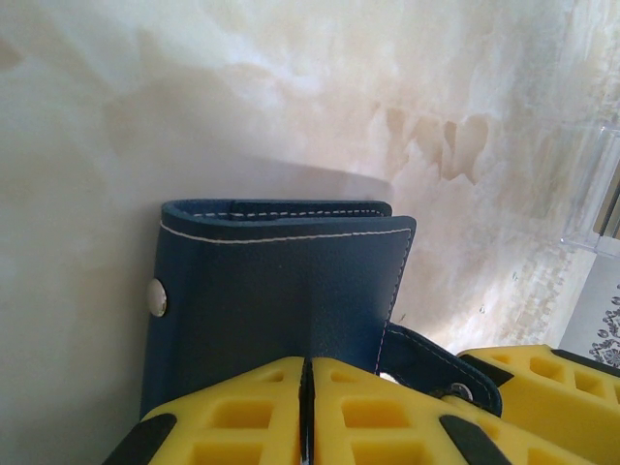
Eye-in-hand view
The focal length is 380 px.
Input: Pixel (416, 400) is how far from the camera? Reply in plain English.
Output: Pixel (416, 400) sits 2.7 inches from the camera.
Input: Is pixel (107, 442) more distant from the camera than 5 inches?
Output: Nope
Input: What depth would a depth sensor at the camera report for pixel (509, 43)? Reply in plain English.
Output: The range from the camera to pixel (509, 43) is 5.8 inches.
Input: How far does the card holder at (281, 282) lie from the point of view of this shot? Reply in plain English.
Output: From the viewpoint of this photo, the card holder at (281, 282) is 3.2 inches away.
